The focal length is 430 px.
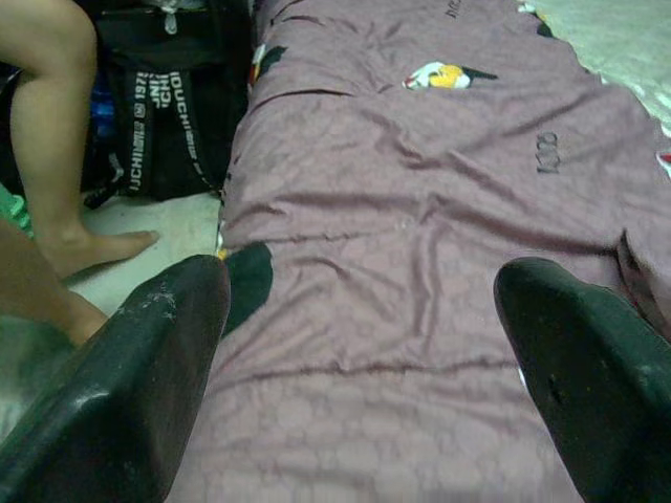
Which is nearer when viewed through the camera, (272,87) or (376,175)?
(376,175)

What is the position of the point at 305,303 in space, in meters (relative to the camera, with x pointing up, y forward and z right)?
(-0.040, 0.317, -0.023)

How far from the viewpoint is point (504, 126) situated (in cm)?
49.2

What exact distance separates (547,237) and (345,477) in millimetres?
255

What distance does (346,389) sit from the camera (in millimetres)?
264

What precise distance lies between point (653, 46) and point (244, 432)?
36.06 inches

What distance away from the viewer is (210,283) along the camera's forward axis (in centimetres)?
8.8

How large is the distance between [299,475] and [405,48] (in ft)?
2.10

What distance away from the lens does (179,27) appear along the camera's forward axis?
3.013 ft

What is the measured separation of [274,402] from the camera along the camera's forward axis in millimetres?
265

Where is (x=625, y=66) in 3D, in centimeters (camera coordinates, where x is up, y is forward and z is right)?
(29.7, 68.7, 46.9)

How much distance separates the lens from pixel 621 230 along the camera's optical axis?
14.45 inches

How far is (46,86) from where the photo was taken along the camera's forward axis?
69.1 centimetres

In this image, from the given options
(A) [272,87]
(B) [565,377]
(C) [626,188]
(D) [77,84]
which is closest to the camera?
(B) [565,377]

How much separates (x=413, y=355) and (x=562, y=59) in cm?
58.3

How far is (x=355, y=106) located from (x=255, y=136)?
0.434 ft

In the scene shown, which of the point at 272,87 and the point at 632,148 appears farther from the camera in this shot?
the point at 272,87

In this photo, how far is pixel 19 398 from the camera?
732 mm

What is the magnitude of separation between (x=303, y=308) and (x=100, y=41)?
0.89 m

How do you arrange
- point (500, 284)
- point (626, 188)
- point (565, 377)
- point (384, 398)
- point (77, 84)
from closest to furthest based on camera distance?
point (565, 377) → point (500, 284) → point (384, 398) → point (626, 188) → point (77, 84)

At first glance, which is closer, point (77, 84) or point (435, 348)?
point (435, 348)

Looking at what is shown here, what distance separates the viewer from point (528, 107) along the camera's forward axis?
0.52 metres

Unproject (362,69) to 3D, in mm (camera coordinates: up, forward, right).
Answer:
(265, 626, 38)
